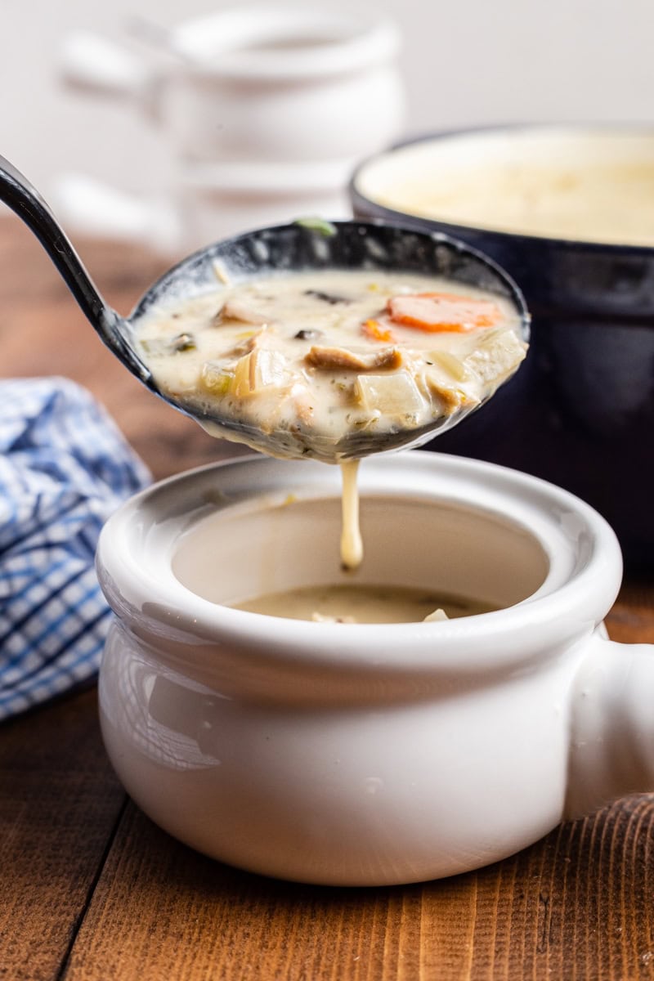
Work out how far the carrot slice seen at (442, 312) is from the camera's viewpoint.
I'd estimate 468 millimeters.
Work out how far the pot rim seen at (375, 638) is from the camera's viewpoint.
I'd estimate 400 millimeters.
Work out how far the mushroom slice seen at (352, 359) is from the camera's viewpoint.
I'd estimate 439 millimeters.
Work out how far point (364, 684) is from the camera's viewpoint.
I'd estimate 404 millimeters.
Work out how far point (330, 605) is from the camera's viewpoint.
I'd estimate 488 millimeters.
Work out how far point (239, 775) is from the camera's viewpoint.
I'd estimate 412 millimeters.
